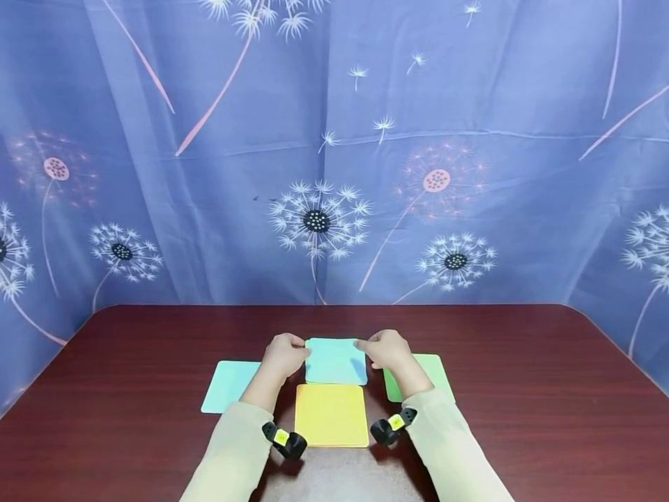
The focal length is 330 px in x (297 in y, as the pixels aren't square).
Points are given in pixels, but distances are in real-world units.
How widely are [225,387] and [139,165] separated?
408 millimetres

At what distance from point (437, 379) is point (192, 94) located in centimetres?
59.2

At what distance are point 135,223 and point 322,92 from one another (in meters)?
0.39

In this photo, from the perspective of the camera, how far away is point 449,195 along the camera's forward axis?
56.5cm

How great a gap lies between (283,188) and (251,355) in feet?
1.08

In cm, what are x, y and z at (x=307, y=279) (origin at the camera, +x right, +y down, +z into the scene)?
(-5.4, 6.4, 65.8)

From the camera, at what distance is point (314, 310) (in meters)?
0.70

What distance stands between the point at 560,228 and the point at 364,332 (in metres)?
0.41

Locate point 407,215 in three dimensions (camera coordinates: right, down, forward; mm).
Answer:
(127, -69, 589)

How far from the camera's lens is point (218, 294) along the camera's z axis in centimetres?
66.1

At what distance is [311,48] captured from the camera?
1.353 feet

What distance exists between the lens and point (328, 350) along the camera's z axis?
588 mm

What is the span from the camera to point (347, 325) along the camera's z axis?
652 millimetres

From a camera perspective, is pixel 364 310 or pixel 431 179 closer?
pixel 431 179

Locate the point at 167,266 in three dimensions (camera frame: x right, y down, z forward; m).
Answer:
(-0.317, 0.032, 0.607)

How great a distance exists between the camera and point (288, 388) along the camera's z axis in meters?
0.52

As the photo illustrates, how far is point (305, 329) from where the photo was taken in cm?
64.1

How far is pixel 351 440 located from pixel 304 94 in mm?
523

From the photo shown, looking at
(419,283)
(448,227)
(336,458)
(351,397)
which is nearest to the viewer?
(336,458)

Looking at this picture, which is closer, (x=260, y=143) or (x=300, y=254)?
(x=260, y=143)

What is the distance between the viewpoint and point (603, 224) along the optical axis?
623 mm

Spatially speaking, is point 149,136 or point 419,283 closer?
point 149,136

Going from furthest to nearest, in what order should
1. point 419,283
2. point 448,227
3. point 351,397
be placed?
point 419,283 > point 448,227 > point 351,397
